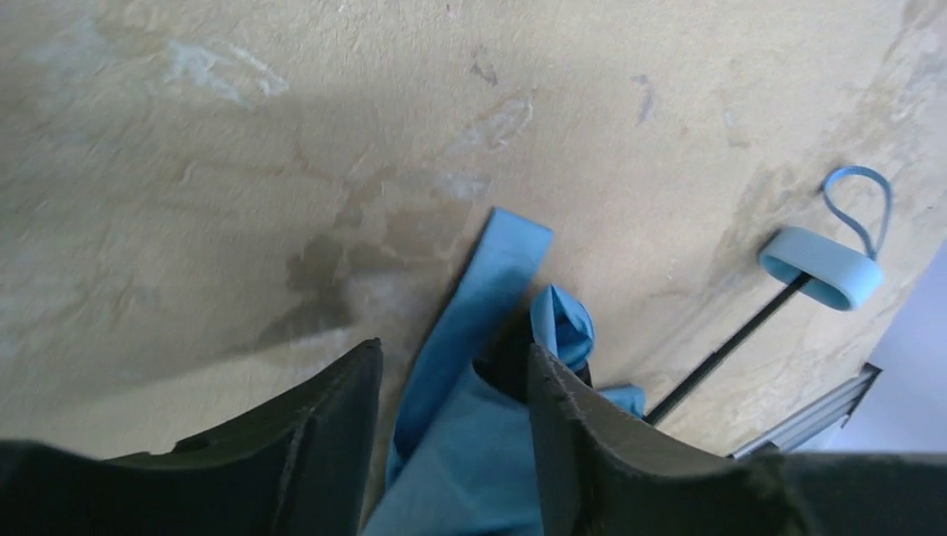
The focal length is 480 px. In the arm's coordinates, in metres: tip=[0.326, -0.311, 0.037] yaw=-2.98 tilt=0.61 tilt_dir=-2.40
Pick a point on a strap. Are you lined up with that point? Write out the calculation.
Strap: pixel (853, 170)
Spot straight below the gripper: (418, 307)
Error right in the picture: about 0.285 m
Error up in the picture: about 0.008 m
Picture right, in the arm's axes = (cos(yaw), sin(yaw)) = (cos(-2.98), sin(-2.98)) = (-0.987, -0.161)
Picture up, in the arm's axes = (-sin(yaw), cos(yaw)) = (0.161, -0.987)
Move = error right * picture right + error up * picture up = 0.285 * (-0.987, -0.161) + 0.008 * (0.161, -0.987) = (-0.280, -0.054) m
New position = tip + move = (0.326, -0.311) + (-0.280, -0.054) = (0.046, -0.365) m
Distance to move = sqrt((-0.280)^2 + (-0.054)^2) = 0.285 m
Lined up (within 0.02 m)? 0.285 >= 0.02, so no
